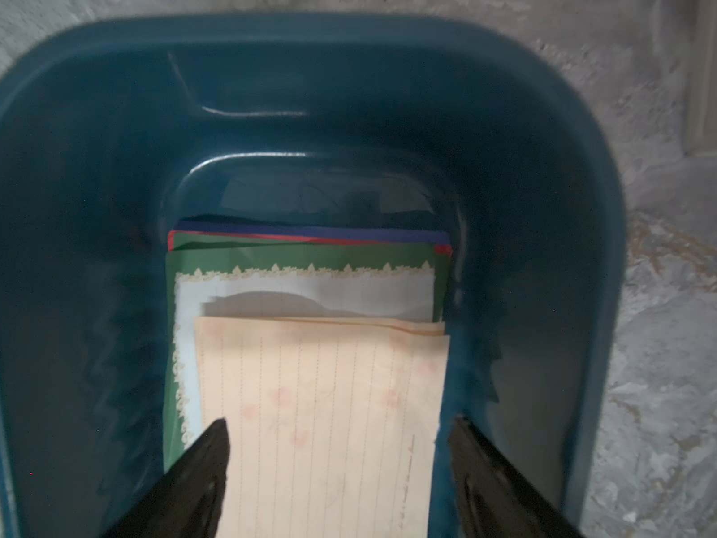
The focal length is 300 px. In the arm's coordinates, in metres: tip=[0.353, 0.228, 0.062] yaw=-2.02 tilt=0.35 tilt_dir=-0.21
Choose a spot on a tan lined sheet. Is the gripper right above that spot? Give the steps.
Tan lined sheet: at (326, 409)
Going straight down, the gripper lands at: (351, 388)
Offset right in the image ~ -0.010 m
Offset up in the image ~ -0.008 m
Image right, in the arm's axes = (cos(yaw), sin(yaw)) = (cos(-2.02), sin(-2.02)) = (-0.434, -0.901)
Image up, in the arm's axes = (-sin(yaw), cos(yaw)) = (0.901, -0.434)
Move = offset right * image right + offset up * image up = -0.010 * (-0.434, -0.901) + (-0.008) * (0.901, -0.434) = (-0.003, 0.012) m
Target = tip + move = (0.353, 0.228) + (-0.003, 0.012) = (0.350, 0.240) m
Distance to move = sqrt((-0.003)**2 + 0.012**2) = 0.012 m
Lined up (within 0.02 m)? 0.012 < 0.02, so yes
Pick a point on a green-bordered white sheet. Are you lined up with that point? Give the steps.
Green-bordered white sheet: at (303, 286)
Going straight down, the gripper lands at: (351, 388)
Offset right in the image ~ -0.019 m
Offset up in the image ~ 0.040 m
Image right, in the arm's axes = (cos(yaw), sin(yaw)) = (cos(-2.02), sin(-2.02)) = (-0.434, -0.901)
Image up, in the arm's axes = (-sin(yaw), cos(yaw)) = (0.901, -0.434)
Move = offset right * image right + offset up * image up = -0.019 * (-0.434, -0.901) + 0.040 * (0.901, -0.434) = (0.044, 0.000) m
Target = tip + move = (0.353, 0.228) + (0.044, 0.000) = (0.397, 0.228) m
Distance to move = sqrt(0.044**2 + 0.000**2) = 0.044 m
Lined up (within 0.02 m)? 0.044 >= 0.02, so no
